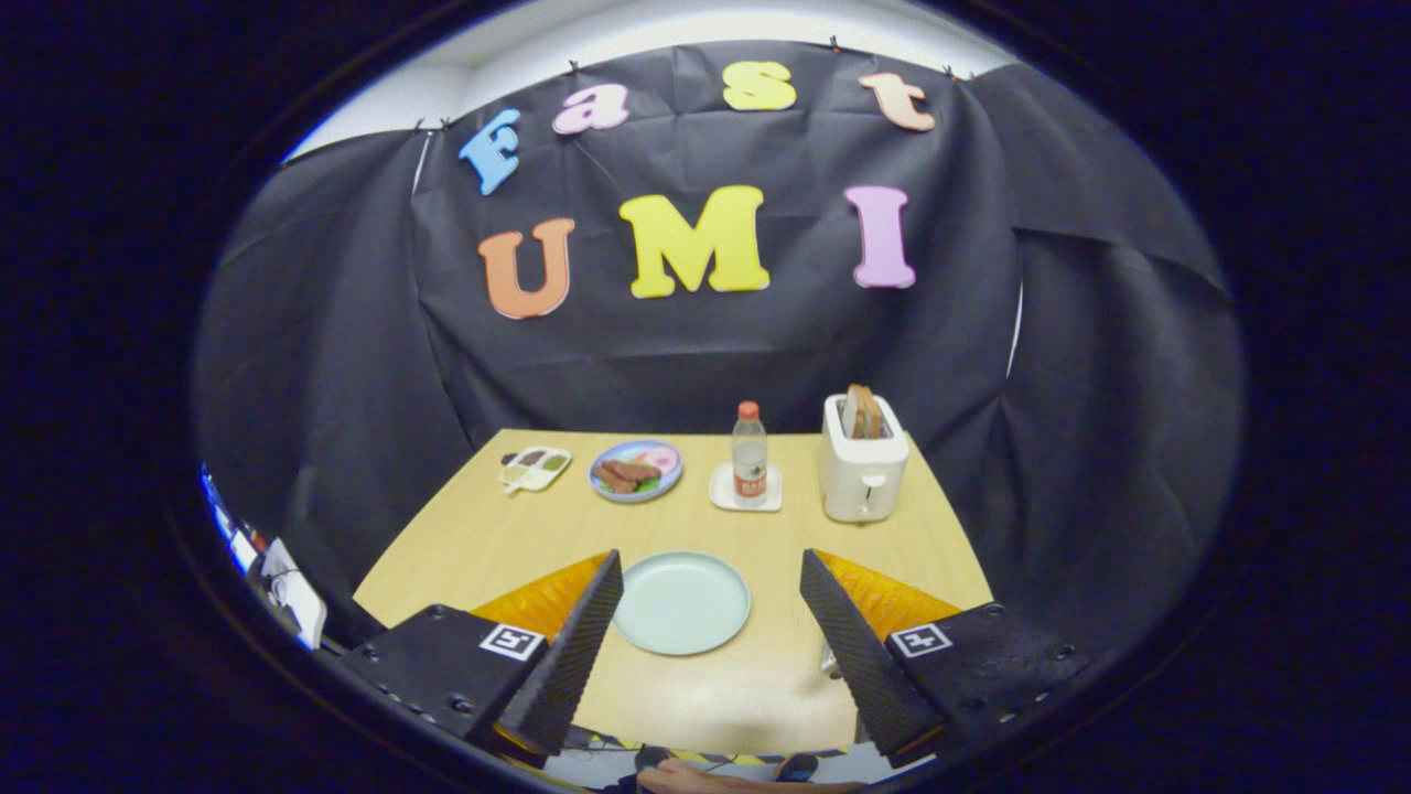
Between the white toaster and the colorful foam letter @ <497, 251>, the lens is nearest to the white toaster.
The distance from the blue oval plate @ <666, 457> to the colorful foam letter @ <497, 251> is 891 millimeters.
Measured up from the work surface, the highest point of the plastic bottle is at 226 millimeters.
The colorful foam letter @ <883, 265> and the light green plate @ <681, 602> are 941 millimeters apart.
